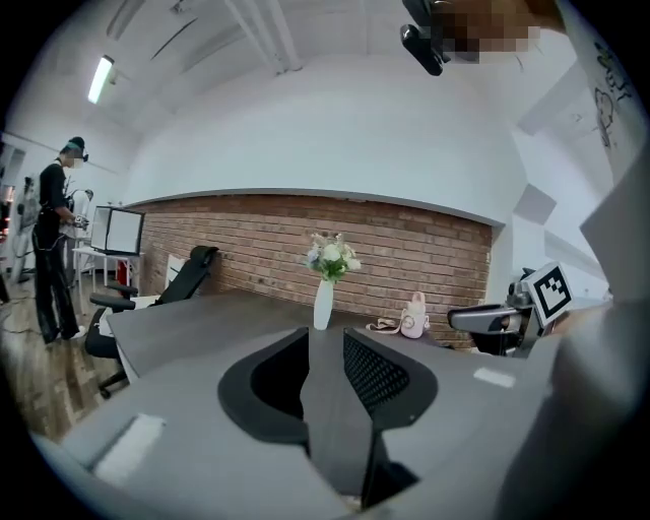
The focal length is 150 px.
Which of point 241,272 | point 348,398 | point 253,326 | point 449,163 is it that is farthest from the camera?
point 241,272

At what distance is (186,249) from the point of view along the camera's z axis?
1.092 m

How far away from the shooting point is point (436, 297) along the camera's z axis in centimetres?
78.9

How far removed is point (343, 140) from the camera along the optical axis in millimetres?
764

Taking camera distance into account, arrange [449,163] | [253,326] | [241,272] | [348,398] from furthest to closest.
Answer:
[241,272] > [449,163] > [253,326] > [348,398]

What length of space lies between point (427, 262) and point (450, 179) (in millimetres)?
499

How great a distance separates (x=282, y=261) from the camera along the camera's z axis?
940 mm

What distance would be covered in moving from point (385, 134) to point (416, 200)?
17.51 inches

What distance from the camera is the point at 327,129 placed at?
2.562 ft

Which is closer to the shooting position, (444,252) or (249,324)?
(249,324)

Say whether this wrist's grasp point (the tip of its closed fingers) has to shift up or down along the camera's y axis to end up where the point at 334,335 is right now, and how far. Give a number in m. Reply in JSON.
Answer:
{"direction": "down", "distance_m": 0.263}

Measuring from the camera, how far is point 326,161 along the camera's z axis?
2.545 ft

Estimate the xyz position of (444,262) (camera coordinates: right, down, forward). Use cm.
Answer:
(70.1, 3.3, 78.8)

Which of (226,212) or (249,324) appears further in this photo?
(226,212)

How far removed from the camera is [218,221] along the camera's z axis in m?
1.037

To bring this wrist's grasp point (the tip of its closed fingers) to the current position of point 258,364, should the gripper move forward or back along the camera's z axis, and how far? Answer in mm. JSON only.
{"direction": "back", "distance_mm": 44}

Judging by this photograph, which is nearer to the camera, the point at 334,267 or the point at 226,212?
the point at 334,267

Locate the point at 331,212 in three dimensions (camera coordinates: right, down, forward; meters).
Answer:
(0.027, -0.267, 0.900)

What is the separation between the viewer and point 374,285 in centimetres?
85.0

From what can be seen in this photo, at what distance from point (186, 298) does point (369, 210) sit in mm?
1173

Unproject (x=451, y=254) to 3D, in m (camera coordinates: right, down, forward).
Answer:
(0.754, -0.015, 0.782)

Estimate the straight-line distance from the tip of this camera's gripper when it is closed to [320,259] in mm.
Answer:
489

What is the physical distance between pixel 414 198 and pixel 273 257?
0.886 m

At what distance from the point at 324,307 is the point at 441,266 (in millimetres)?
728

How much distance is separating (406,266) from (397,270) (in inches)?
2.35

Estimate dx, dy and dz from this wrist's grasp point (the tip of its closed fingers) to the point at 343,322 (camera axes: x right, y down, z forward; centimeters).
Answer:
(7.4, 27.0, 60.9)

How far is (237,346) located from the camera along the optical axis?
1.270 ft
